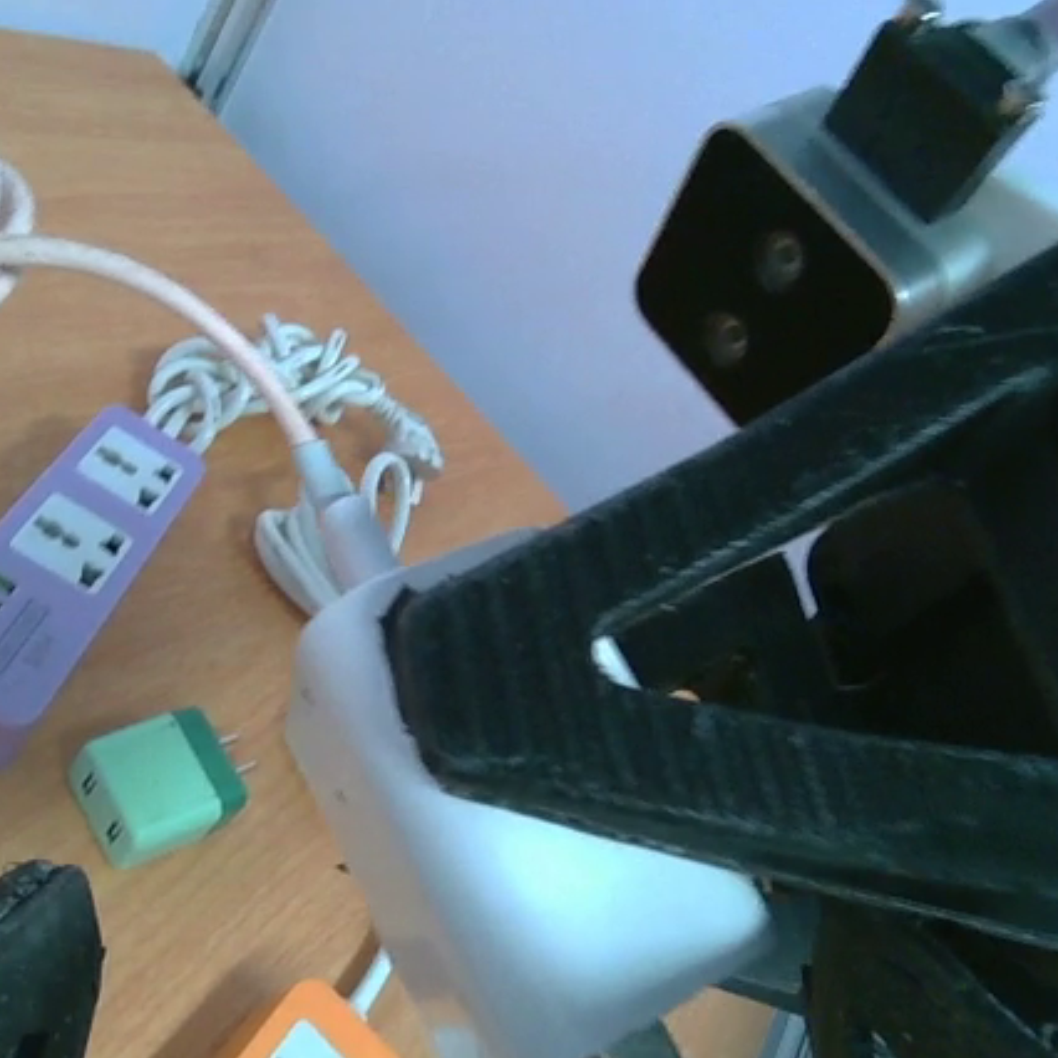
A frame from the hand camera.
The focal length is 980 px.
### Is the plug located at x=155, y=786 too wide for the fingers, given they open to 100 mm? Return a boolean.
false

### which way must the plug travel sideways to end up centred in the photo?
right

